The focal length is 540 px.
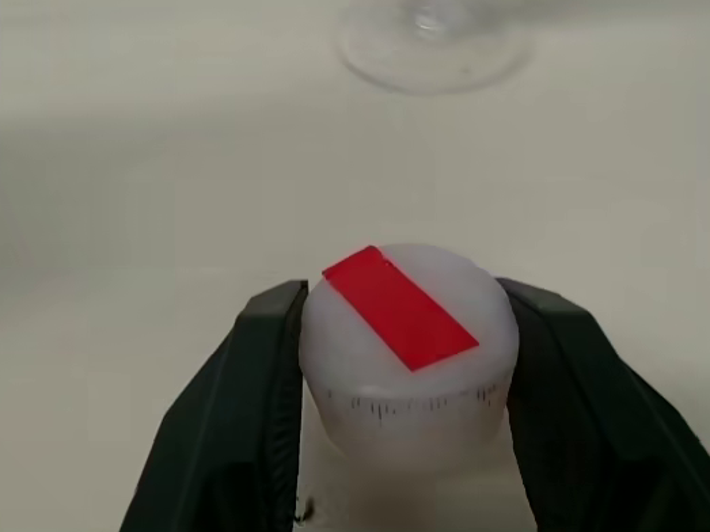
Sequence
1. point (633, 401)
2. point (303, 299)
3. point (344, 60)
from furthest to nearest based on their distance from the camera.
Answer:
1. point (344, 60)
2. point (303, 299)
3. point (633, 401)

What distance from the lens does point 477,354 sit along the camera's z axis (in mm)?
79

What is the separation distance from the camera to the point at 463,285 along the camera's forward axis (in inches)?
3.49

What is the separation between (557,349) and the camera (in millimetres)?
74

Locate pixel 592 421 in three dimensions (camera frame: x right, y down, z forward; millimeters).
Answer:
(28, 18, 65)

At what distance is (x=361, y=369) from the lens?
0.263ft

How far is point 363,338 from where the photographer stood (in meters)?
0.083

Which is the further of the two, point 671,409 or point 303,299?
point 303,299

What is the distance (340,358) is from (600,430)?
0.119 feet

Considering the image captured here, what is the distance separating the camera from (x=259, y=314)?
0.271 ft

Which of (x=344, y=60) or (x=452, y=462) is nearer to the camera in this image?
(x=452, y=462)

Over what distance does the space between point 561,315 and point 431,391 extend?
22 mm

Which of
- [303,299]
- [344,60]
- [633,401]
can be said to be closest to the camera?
[633,401]

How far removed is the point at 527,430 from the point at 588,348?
1.9cm

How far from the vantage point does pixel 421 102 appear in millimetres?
186

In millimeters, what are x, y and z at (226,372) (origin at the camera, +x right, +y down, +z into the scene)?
(-17, 14, 70)

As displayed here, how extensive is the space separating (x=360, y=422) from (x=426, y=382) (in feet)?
0.039

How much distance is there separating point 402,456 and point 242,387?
2.9cm

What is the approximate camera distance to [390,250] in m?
0.095

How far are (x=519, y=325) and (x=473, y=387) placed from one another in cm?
1.5

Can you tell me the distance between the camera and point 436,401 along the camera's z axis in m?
0.077

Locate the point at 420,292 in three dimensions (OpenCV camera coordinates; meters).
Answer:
(0.010, 0.004, 0.088)
